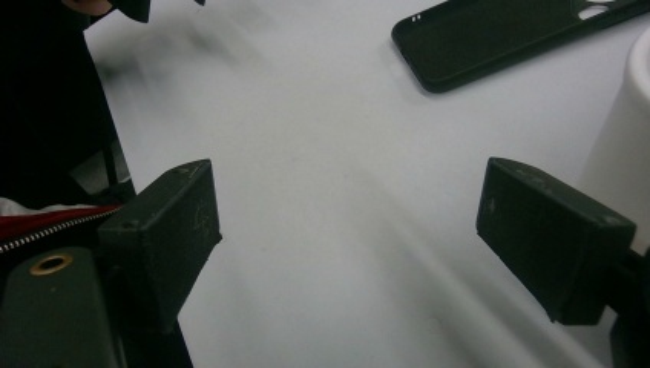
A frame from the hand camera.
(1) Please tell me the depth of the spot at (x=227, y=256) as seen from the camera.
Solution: 18.4 centimeters
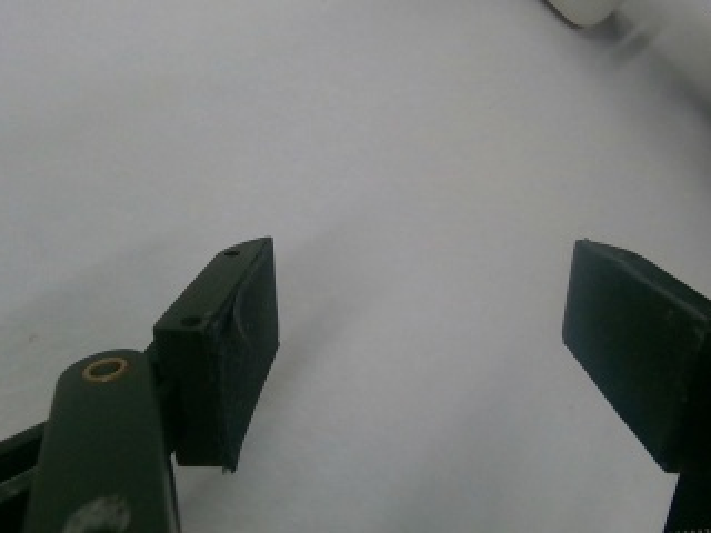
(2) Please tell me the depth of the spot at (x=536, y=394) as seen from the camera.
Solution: 17.2 centimeters
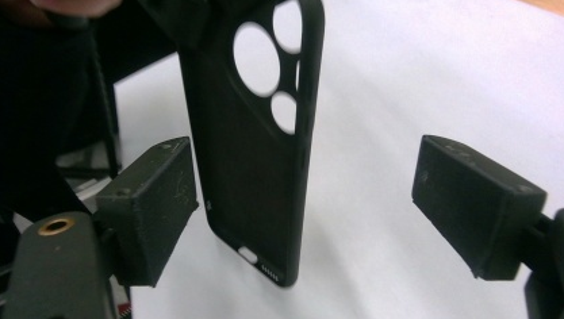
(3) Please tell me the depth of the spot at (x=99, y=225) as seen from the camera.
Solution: 7.0 centimeters
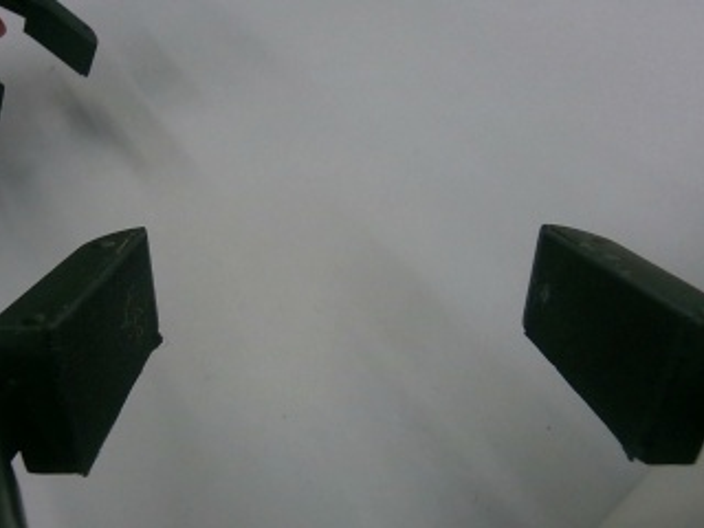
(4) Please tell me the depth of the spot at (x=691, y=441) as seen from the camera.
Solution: 7.9 centimeters
